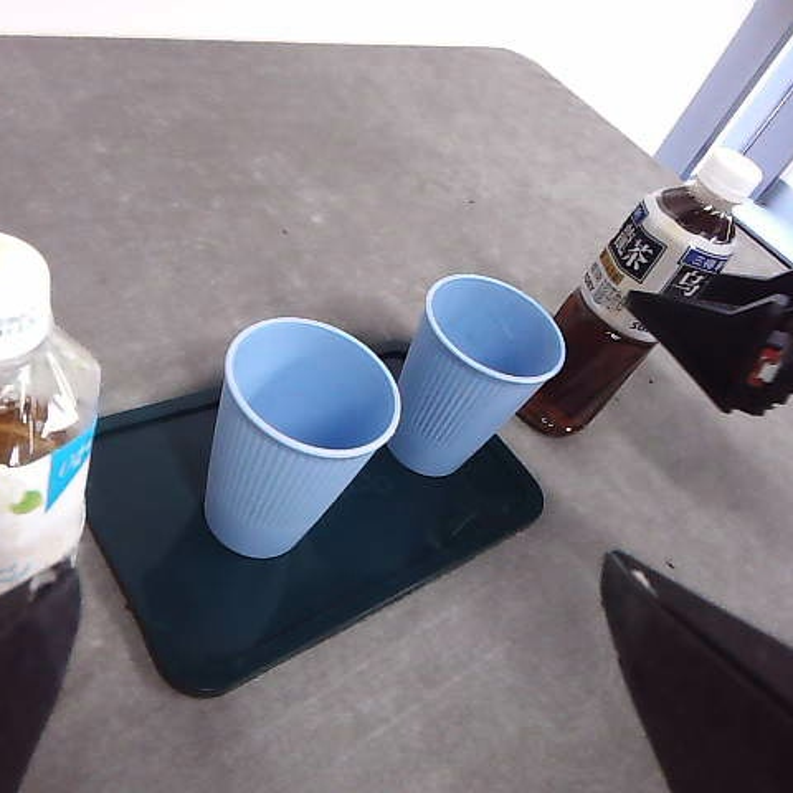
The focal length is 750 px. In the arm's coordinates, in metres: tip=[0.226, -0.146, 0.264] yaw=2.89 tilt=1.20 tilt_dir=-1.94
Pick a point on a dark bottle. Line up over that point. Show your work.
Dark bottle: at (612, 316)
Going straight down, the gripper lands: below the image
Offset right in the image ≈ 0.210 m
Offset up in the image ≈ 0.311 m
Image right, in the arm's axes = (cos(yaw), sin(yaw)) = (cos(2.89), sin(2.89)) = (-0.969, 0.249)
Image up, in the arm's axes = (-sin(yaw), cos(yaw)) = (-0.249, -0.969)
Move = offset right · image right + offset up · image up = 0.210 · (-0.969, 0.249) + 0.311 · (-0.249, -0.969) = (-0.281, -0.249) m
New position = tip + move = (0.226, -0.146) + (-0.281, -0.249) = (-0.055, -0.395) m
Distance to move = √((-0.281)² + (-0.249)²) = 0.375 m
Lined up before moving (within 0.02 m)? 0.375 ≥ 0.02, so no
